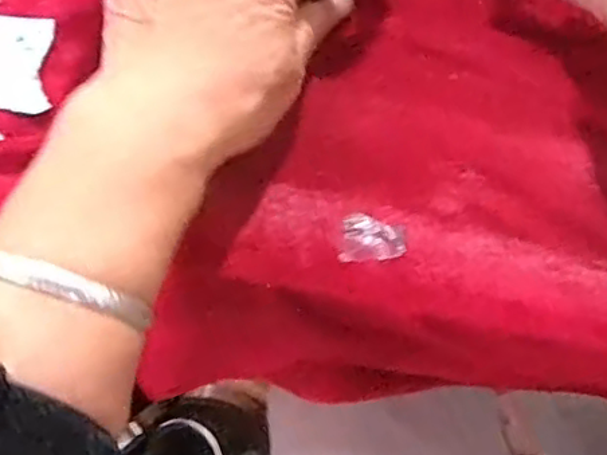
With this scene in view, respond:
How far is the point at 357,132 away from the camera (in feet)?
1.075

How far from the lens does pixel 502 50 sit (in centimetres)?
32.9

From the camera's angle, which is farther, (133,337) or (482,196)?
(482,196)

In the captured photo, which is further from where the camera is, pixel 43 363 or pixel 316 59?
pixel 316 59

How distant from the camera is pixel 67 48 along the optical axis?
357mm

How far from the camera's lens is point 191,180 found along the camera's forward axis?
0.268 metres

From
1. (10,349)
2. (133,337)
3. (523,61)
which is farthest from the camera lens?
(523,61)

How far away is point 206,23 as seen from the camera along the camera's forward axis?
0.941 feet

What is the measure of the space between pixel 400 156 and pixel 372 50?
53 mm

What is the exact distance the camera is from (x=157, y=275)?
0.832 ft

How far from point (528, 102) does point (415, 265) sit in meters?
0.089

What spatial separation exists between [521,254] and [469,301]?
0.029 metres

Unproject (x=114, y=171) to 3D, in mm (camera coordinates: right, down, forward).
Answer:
(-60, -18, 253)

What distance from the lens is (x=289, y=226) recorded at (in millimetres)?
313

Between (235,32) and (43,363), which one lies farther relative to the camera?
(235,32)

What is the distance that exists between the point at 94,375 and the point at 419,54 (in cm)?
19.6

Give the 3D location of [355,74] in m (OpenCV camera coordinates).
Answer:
(0.023, -0.068, 0.336)

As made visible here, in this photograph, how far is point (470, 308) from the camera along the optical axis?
0.295 metres

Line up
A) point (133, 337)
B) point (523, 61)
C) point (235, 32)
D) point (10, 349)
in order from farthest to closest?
point (523, 61) > point (235, 32) > point (133, 337) > point (10, 349)

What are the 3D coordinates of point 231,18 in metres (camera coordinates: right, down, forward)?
(-0.026, -0.079, 0.291)

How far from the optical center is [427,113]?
1.078ft

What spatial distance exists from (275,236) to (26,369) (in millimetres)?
121

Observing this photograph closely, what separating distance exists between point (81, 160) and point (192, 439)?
503 mm
